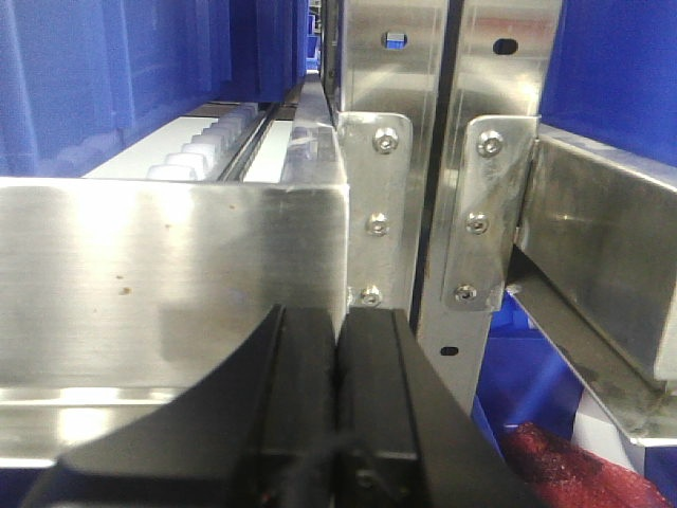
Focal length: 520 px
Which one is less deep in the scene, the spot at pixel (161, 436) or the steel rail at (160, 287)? The spot at pixel (161, 436) is closer to the camera.
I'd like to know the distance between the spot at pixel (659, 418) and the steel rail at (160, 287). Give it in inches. Looks like 7.9 inches.
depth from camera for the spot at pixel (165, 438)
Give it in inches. Maybe 2.4 inches.
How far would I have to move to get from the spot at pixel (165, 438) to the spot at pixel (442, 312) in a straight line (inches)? Best guess: 11.1 inches.
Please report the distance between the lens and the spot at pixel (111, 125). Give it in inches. The depth is 11.6 inches.
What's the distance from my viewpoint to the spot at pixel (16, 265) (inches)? Close to 6.3 inches.
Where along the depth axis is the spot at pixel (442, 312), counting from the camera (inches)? 12.9 inches from the camera.
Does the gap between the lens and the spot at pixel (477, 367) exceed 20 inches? No.
